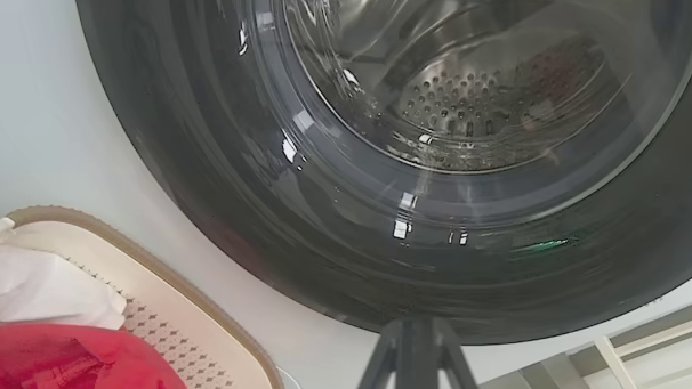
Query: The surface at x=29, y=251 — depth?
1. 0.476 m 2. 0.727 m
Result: 1
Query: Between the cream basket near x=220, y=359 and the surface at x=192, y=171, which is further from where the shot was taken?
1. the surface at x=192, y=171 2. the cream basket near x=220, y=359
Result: 2
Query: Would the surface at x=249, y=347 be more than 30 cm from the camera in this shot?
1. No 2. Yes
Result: 2
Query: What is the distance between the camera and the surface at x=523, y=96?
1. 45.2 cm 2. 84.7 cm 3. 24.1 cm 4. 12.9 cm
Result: 1
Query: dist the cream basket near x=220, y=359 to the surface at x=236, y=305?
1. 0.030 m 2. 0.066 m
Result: 2
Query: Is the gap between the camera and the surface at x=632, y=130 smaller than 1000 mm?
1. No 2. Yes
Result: 2
